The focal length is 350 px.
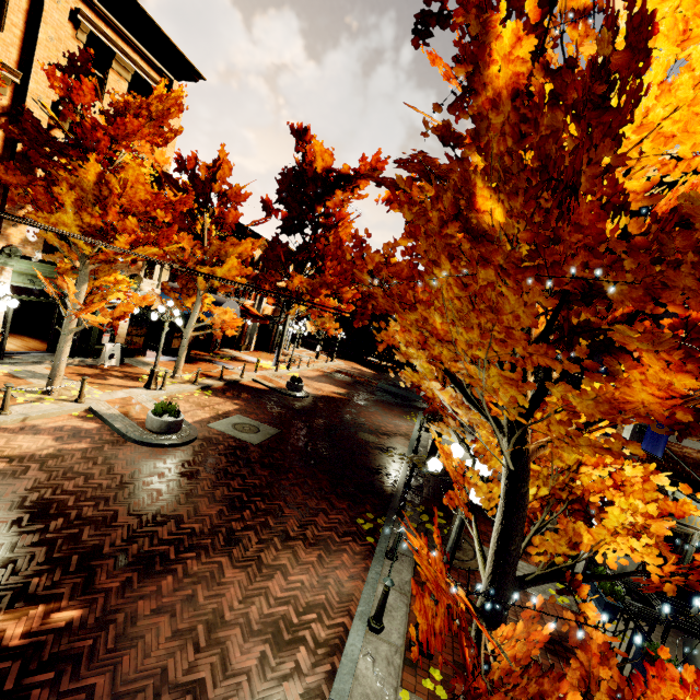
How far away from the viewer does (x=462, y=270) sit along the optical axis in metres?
2.42

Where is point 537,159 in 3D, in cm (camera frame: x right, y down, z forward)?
(114, -116, 212)

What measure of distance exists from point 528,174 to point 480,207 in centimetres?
52

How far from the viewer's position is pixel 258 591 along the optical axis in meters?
6.16

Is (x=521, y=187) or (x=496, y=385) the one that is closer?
(x=521, y=187)

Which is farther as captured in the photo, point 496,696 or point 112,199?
point 112,199

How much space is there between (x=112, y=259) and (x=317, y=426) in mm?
10017

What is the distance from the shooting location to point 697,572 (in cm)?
300

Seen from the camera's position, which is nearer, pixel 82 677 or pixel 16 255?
pixel 82 677

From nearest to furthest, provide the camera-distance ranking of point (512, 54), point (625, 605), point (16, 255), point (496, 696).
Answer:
point (512, 54) < point (496, 696) < point (625, 605) < point (16, 255)

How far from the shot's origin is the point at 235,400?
53.3 ft

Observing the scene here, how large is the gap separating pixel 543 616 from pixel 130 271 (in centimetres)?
1926

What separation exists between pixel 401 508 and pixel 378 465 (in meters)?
3.66

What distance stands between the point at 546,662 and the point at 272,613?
4923 mm

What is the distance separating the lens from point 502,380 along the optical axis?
279cm

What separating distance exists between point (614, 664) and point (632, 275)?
2.79 meters

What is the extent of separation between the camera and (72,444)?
9047 millimetres

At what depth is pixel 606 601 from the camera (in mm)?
6773

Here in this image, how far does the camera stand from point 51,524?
6348 mm

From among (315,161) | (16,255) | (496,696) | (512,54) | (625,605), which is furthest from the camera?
(315,161)

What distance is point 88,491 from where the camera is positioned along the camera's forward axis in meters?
7.46

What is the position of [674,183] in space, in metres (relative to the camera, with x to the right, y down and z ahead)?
(12.57, -6.47, 13.57)

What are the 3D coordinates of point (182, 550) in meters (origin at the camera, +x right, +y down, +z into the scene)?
(-3.16, 3.78, 6.59)
